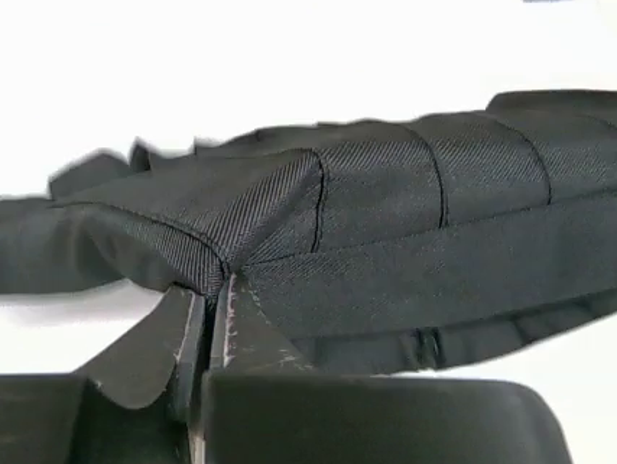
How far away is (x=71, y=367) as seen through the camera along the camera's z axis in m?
0.380

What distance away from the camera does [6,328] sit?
1.195 ft

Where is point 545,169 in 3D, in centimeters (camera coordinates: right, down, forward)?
(8.9, -2.4, 22.5)

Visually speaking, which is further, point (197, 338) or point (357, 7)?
point (357, 7)

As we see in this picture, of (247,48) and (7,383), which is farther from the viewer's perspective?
(247,48)

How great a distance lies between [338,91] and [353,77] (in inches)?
0.94

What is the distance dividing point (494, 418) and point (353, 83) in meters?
0.534

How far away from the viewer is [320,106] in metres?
0.522

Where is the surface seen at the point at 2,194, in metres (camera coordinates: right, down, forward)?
(-0.215, -0.026, 0.375)

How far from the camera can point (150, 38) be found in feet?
1.484

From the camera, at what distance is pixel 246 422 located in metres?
0.032

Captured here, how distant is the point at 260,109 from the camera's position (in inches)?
19.35

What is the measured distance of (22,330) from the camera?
369 mm

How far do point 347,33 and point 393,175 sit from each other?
395 mm

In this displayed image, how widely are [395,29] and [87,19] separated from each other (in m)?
0.305

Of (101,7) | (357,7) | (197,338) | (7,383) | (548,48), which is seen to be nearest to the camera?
(7,383)

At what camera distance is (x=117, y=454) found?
0.048 meters

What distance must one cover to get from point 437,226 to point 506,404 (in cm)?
18.1

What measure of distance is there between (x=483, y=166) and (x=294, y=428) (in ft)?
0.638

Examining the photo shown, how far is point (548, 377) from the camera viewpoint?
59.3cm

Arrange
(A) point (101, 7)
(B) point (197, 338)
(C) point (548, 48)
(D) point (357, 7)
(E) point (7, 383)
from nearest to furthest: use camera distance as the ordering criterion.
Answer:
1. (E) point (7, 383)
2. (B) point (197, 338)
3. (A) point (101, 7)
4. (D) point (357, 7)
5. (C) point (548, 48)

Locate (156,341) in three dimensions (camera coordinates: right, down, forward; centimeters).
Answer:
(-2.5, 1.8, 9.1)
